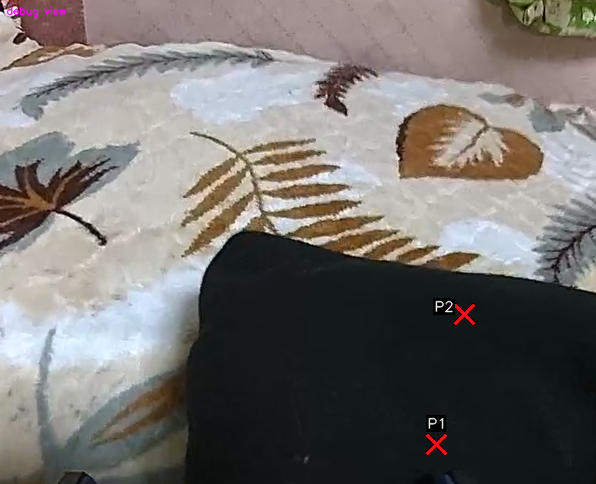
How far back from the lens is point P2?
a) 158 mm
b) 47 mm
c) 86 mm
a

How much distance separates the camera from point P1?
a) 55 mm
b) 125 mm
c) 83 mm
b

